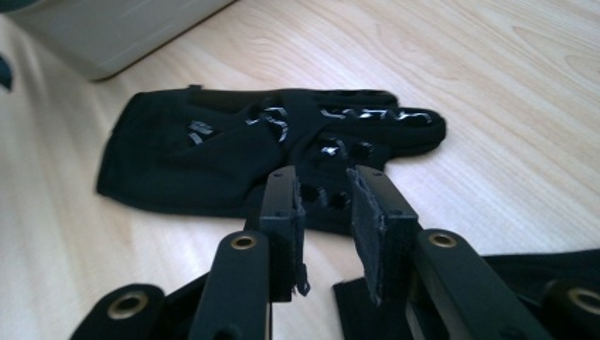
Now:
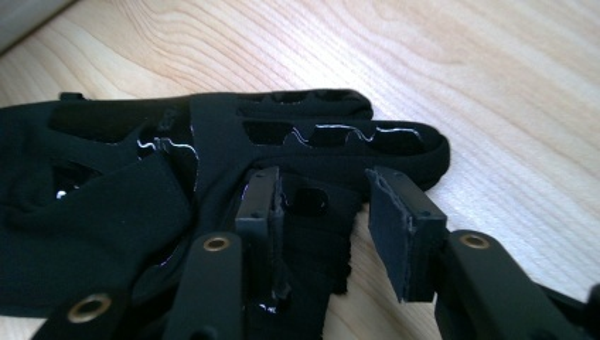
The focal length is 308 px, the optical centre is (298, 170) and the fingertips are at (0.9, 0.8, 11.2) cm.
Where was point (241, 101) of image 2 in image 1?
[315, 93]
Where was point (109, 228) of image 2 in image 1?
[229, 162]
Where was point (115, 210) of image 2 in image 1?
[233, 151]
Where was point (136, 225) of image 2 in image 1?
[247, 161]
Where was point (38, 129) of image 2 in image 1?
[180, 104]
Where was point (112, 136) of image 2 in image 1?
[230, 110]
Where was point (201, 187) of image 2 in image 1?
[288, 142]
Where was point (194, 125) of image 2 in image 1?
[285, 105]
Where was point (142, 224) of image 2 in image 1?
[250, 161]
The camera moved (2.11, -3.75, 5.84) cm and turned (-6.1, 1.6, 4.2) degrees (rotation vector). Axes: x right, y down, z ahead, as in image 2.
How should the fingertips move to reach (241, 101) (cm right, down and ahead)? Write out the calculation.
Match in image 1: (315, 93)
Lens distortion: small
With the camera's turn undone = (315, 93) rotated by (6.1, -1.6, -4.2) degrees = (300, 56)
Parallax in x = 300 - 241 = 59 px
Pixels from centre = 300 - 298 = 2 px
Depth = (focal length * move right - pixels from centre * move ahead) / parallax = (308 * 2.11 - 2 * 5.84) / 59 = (649.88 - 11.68) / 59 = 638.2 / 59 = 10.8 cm
Right of the camera = (x - centre x) * depth / focal length = (241 - 298) * 10.8 / 308 = -2.0 cm
Down from the camera = (y - centre y) * depth / focal length = (101 - 170) * 10.8 / 308 = -2.4 cm
From the fingertips = (right, down, depth) - fingertips = (-2.0, -2.4, 10.8) - (0.9, 0.8, 11.2) = (-2.9, -3.2, -0.4) cm
Between the fingers? no
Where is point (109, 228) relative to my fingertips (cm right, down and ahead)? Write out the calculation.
Match in image 1: (229, 162)
Lens distortion: small
With the camera's turn undone = (229, 162) rotated by (6.1, -1.6, -4.2) degrees = (218, 134)
Parallax in x = 218 - 109 = 109 px
Pixels from centre = 218 - 298 = -80 px
Depth = (focal length * move right - pixels from centre * move ahead) / parallax = (308 * 2.11 - (-80) * 5.84) / 109 = (649.88 - (-467.2)) / 109 = 1117.08 / 109 = 10.2 cm
Right of the camera = (x - centre x) * depth / focal length = (109 - 298) * 10.2 / 308 = -6.3 cm
Down from the camera = (y - centre y) * depth / focal length = (228 - 170) * 10.2 / 308 = 1.9 cm
From the fingertips = (right, down, depth) - fingertips = (-6.3, 1.9, 10.2) - (0.9, 0.8, 11.2) = (-7.2, 1.1, -1.0) cm
Between the fingers? no
